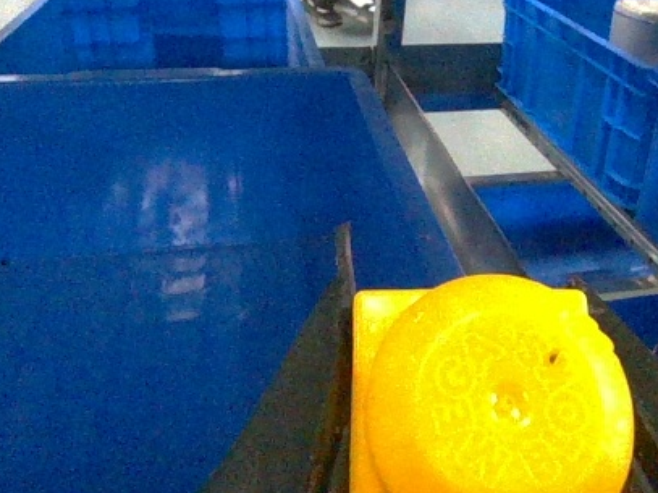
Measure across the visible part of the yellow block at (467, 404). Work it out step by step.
Physical span ≈ 2.8 cm
Edge pixels: (364, 404), (631, 404)
Span in pixels = 631 − 364 = 267 px
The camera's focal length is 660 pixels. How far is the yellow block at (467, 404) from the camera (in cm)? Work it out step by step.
Distance = focal length × physical span / span in pixels = 660 × 2.8 / 267 = 6.9 cm
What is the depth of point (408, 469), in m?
0.065
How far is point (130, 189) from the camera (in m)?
0.564
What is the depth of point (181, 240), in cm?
59.4
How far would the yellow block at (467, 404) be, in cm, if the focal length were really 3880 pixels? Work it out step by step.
Distance = focal length × physical span / span in pixels = 3880 × 2.8 / 267 = 40.7 cm
